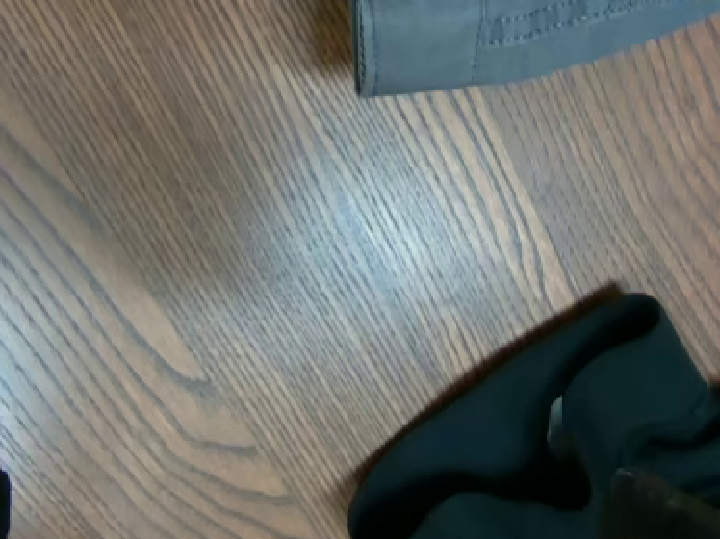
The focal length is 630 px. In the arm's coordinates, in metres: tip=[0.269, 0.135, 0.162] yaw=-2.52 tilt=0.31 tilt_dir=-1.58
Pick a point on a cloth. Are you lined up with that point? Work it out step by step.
Cloth: at (474, 509)
Going straight down, the gripper lands at: (231, 265)
Offset right in the image ≈ 0.105 m
Offset up in the image ≈ -0.111 m
Image right, in the arm's axes = (cos(yaw), sin(yaw)) = (cos(-2.52), sin(-2.52)) = (-0.813, -0.582)
Image up, in the arm's axes = (-sin(yaw), cos(yaw)) = (0.582, -0.813)
Move = offset right · image right + offset up · image up = 0.105 · (-0.813, -0.582) + (-0.111) · (0.582, -0.813) = (-0.150, 0.029) m
New position = tip + move = (0.269, 0.135) + (-0.150, 0.029) = (0.119, 0.164) m
Distance to move = √((-0.150)² + 0.029²) = 0.153 m
Lined up (within 0.02 m)? 0.153 ≥ 0.02, so no
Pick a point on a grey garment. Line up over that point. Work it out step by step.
Grey garment: at (495, 0)
Going straight down, the gripper lands at: (231, 265)
Offset right in the image ≈ 0.077 m
Offset up in the image ≈ 0.094 m
Image right, in the arm's axes = (cos(yaw), sin(yaw)) = (cos(-2.52), sin(-2.52)) = (-0.813, -0.582)
Image up, in the arm's axes = (-sin(yaw), cos(yaw)) = (0.582, -0.813)
Move = offset right · image right + offset up · image up = 0.077 · (-0.813, -0.582) + 0.094 · (0.582, -0.813) = (-0.008, -0.121) m
New position = tip + move = (0.269, 0.135) + (-0.008, -0.121) = (0.261, 0.014) m
Distance to move = √((-0.008)² + (-0.121)²) = 0.121 m
Lined up before the move (within 0.02 m)? 0.121 ≥ 0.02, so no
